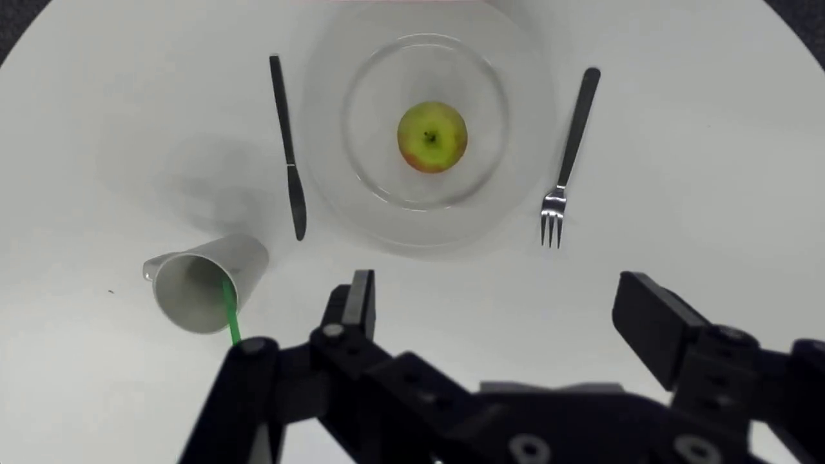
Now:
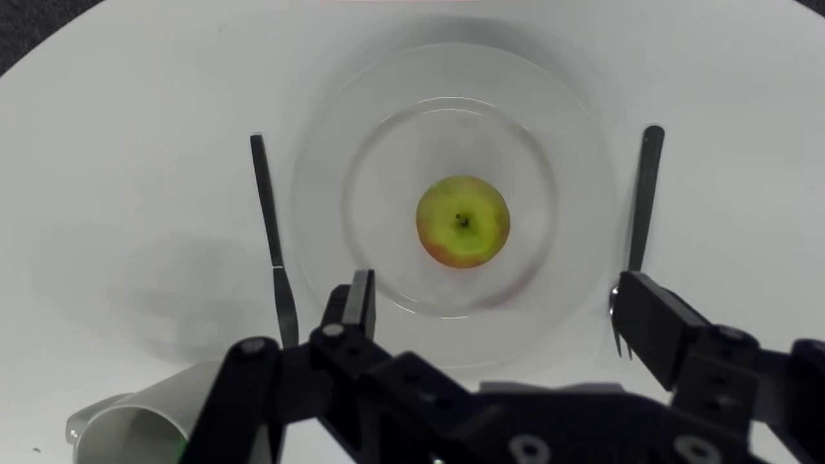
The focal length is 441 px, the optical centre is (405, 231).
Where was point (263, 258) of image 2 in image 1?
[278, 157]
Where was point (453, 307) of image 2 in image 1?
[423, 202]
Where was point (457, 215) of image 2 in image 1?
[425, 132]
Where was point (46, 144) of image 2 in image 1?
[100, 52]
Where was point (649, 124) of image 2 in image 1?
[589, 66]
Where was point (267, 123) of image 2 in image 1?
[282, 45]
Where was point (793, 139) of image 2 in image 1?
[699, 85]
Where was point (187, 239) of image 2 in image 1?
[218, 138]
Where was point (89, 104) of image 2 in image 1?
[133, 19]
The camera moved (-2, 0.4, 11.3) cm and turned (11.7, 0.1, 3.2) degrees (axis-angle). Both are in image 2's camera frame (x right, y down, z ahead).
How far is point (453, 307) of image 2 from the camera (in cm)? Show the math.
Match in image 1: (423, 202)
Lens distortion: small
Without the rotation = (423, 202) rotated by (-11.7, -0.1, -3.2) degrees = (423, 291)
Parallax in x = 423 − 453 = -30 px
Pixels from centre = 423 − 405 = 18 px
Depth = (focal length × move right − pixels from centre × move ahead) ÷ parallax = (441 × (-2) − 18 × 11.3) ÷ (-30) = (-882 − 203.4) ÷ (-30) = -1085.4 ÷ (-30) = 36.2 cm
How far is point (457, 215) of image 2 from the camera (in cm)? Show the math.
Match in image 1: (425, 132)
Lens distortion: small
Without the rotation = (425, 132) rotated by (-11.7, -0.1, -3.2) degrees = (421, 223)
Parallax in x = 421 − 457 = -36 px
Pixels from centre = 421 − 405 = 16 px
Depth = (focal length × move right − pixels from centre × move ahead) ÷ parallax = (441 × (-2) − 16 × 11.3) ÷ (-36) = (-882 − 180.8) ÷ (-36) = -1062.8 ÷ (-36) = 29.5 cm
